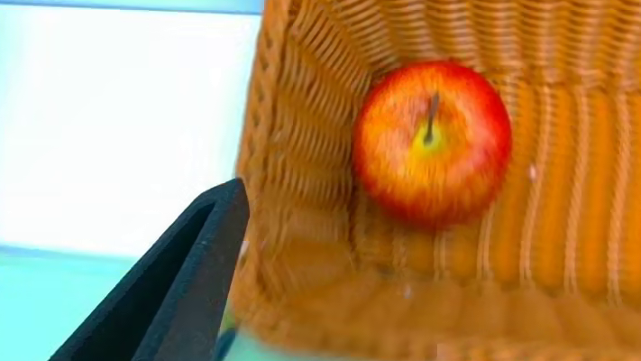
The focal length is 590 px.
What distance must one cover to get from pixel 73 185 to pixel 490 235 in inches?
10.23

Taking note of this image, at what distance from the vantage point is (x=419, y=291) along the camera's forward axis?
292 millimetres

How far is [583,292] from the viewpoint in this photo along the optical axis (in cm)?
29.1

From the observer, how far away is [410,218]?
269 mm

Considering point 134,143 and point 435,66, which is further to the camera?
point 134,143

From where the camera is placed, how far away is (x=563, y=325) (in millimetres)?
247

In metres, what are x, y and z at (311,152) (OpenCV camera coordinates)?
(-0.003, -0.014, 0.306)

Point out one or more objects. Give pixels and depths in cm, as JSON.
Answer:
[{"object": "red-yellow apple", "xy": [431, 141], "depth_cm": 26.0}]

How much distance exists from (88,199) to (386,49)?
0.206 metres

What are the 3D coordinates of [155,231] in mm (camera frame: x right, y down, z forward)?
(-98, 32, 372)

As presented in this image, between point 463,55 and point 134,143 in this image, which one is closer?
point 463,55

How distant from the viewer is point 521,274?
0.992 feet

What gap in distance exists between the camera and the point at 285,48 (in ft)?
0.940

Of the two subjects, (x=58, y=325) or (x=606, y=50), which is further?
(x=58, y=325)

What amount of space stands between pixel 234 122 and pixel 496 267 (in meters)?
0.183

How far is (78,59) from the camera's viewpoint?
0.417 m

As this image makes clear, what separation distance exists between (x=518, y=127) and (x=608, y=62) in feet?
0.194

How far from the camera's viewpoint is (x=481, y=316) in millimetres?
257
